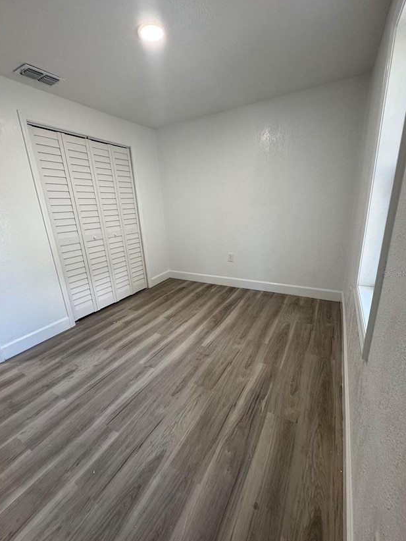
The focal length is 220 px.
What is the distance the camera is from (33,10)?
1318 mm

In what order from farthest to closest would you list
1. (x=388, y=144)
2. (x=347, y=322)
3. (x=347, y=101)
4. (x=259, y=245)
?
(x=259, y=245) > (x=347, y=101) > (x=347, y=322) > (x=388, y=144)

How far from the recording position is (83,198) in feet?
8.63

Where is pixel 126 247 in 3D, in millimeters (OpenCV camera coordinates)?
(-1100, -322, 3202)

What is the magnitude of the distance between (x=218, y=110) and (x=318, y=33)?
1416 millimetres

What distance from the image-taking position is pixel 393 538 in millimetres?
477

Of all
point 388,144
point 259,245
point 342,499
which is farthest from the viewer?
point 259,245

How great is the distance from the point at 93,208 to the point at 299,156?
2.51 meters

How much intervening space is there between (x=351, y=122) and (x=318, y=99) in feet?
1.36

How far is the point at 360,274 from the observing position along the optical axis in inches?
60.6

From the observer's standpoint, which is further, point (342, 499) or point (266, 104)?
point (266, 104)

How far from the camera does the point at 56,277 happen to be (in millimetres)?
2445

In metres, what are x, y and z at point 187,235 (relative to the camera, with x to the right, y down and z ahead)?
(-0.25, -0.56, 3.64)

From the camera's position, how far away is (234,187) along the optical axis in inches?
119

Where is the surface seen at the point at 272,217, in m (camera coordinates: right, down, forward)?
(0.90, -0.69, 2.89)

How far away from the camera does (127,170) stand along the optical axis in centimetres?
313

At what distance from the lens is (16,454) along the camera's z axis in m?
1.27

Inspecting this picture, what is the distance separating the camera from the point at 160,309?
289cm

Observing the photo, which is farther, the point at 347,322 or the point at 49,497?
the point at 347,322

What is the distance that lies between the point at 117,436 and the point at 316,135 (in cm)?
322

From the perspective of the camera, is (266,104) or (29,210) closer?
(29,210)

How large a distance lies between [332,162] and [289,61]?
106 centimetres

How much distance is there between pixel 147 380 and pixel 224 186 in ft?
8.35
